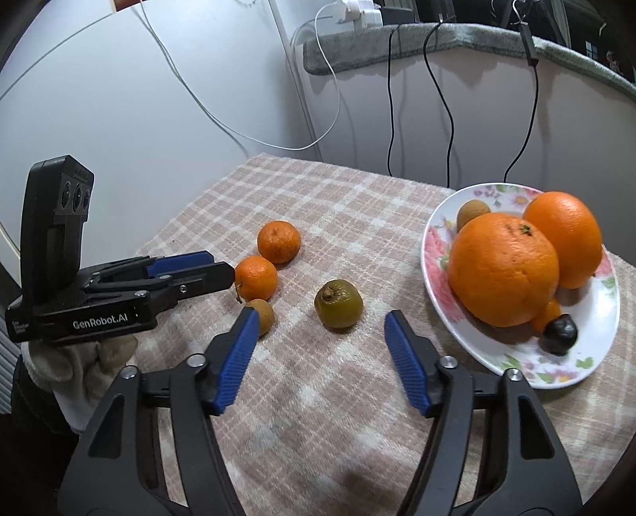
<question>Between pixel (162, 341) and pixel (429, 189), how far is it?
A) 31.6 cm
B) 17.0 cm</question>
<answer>A</answer>
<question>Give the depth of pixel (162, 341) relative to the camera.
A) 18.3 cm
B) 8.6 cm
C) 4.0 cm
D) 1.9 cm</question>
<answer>A</answer>
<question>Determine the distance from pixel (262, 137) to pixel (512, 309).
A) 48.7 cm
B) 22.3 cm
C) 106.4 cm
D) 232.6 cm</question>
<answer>A</answer>
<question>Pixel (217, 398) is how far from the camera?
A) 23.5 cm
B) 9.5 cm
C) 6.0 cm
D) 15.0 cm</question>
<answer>C</answer>
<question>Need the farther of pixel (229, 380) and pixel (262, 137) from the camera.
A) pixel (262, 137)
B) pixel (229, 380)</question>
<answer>A</answer>
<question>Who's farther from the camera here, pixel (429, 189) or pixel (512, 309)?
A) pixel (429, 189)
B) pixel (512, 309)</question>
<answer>A</answer>
